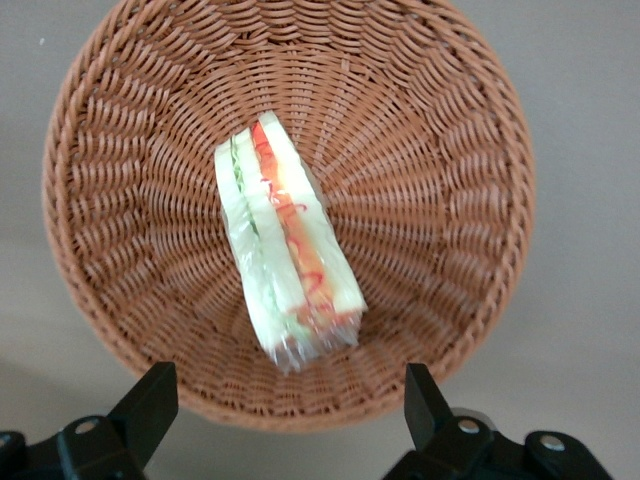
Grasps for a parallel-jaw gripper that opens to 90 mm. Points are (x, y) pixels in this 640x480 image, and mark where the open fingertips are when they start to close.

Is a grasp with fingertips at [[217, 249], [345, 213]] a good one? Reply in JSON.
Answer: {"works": true}

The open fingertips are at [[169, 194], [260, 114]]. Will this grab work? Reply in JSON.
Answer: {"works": false, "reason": "slips"}

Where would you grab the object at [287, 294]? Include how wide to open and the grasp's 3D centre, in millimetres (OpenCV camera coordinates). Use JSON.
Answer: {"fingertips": [[211, 268], [376, 251]], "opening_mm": 86, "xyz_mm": [-15, 8, 200]}

